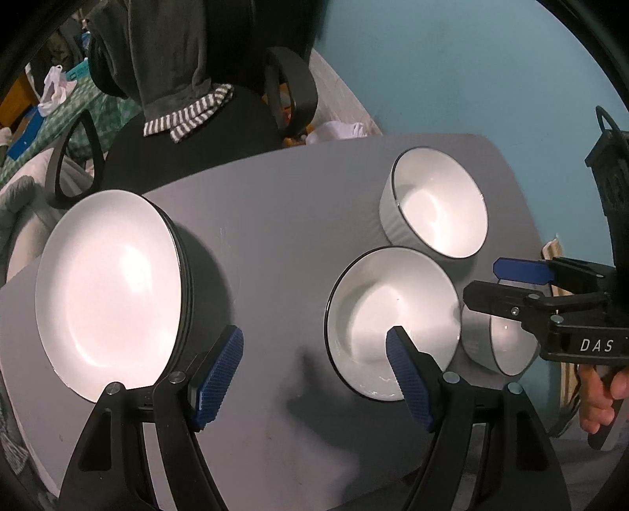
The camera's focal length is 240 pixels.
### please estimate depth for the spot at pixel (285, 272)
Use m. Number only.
0.204

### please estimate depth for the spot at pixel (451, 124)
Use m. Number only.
0.389

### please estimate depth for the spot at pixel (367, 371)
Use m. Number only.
0.177

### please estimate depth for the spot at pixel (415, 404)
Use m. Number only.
0.069

